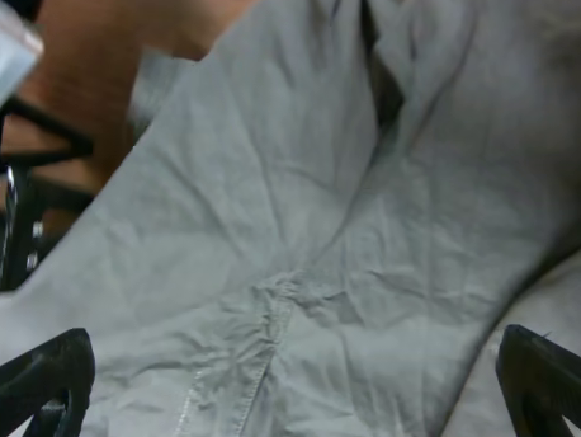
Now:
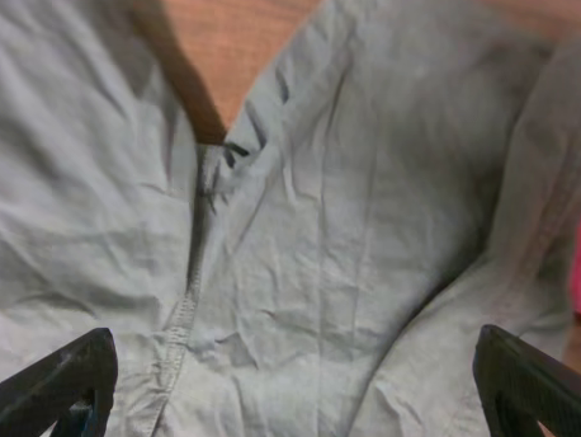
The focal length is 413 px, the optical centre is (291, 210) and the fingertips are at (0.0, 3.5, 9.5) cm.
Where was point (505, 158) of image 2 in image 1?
out of view
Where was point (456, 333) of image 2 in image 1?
out of view
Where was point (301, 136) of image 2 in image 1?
[428, 100]
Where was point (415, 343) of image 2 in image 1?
[536, 309]
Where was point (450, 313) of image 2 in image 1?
[578, 280]
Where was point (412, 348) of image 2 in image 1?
[534, 314]
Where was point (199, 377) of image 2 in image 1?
[306, 331]
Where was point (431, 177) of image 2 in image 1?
[552, 144]
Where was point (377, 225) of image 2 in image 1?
[489, 193]
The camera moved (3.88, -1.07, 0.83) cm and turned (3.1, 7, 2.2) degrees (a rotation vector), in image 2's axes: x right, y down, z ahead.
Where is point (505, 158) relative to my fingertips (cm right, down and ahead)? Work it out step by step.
Same point in image 1: out of view, so can't triangulate
Depth ≈ 26.9 cm
Right of the camera = (x - centre x) × depth / focal length = (505 - 291) × 26.9 / 413 = 13.9 cm
Down from the camera = (y - centre y) × depth / focal length = (158 - 210) × 26.9 / 413 = -3.4 cm
Offset = (right, down, depth) - fingertips = (13.9, -3.4, 26.9) - (0.0, 3.5, 9.5) = (13.9, -6.9, 17.4) cm
Is that point where the fingertips would close? no
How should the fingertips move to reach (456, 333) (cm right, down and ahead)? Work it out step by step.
Same point in image 1: out of view, so can't triangulate
Depth ≈ 24.0 cm
Right of the camera = (x - centre x) × depth / focal length = (456 - 291) × 24.0 / 413 = 9.6 cm
Down from the camera = (y - centre y) × depth / focal length = (333 - 210) × 24.0 / 413 = 7.1 cm
Offset = (right, down, depth) - fingertips = (9.6, 7.1, 24.0) - (0.0, 3.5, 9.5) = (9.6, 3.6, 14.5) cm
Is that point where the fingertips would close? no
